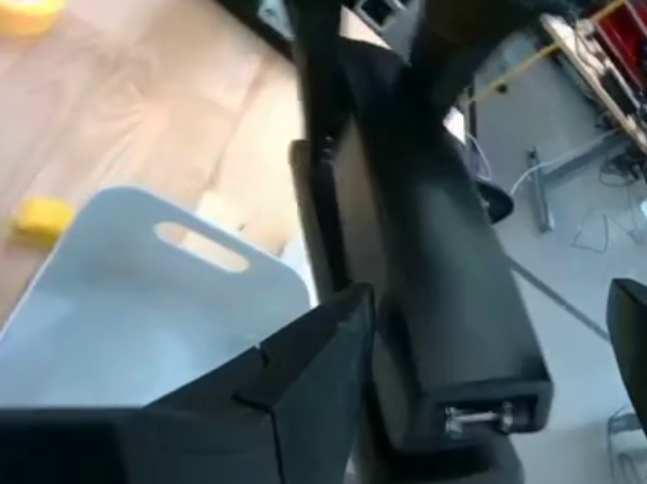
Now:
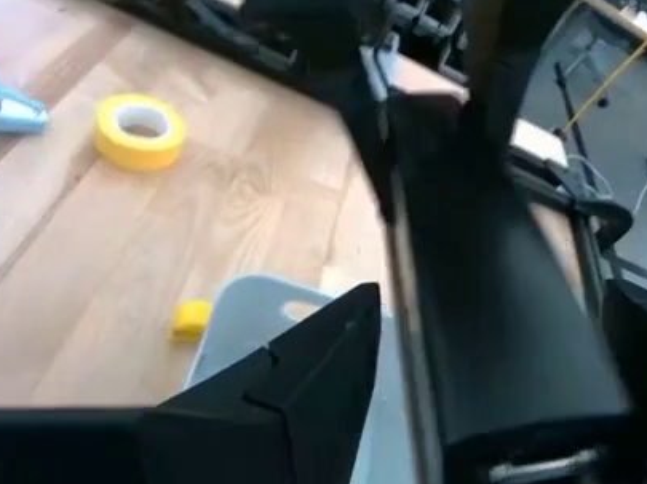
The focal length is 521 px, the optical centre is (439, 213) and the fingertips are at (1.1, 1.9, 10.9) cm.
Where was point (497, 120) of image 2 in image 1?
[444, 93]
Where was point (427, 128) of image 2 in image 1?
[370, 79]
